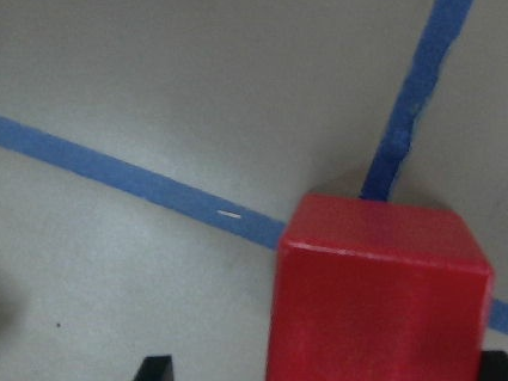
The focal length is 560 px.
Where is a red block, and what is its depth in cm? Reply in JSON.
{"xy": [383, 289], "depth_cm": 12.5}
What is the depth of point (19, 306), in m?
0.200
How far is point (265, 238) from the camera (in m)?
0.180
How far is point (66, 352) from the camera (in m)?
0.200
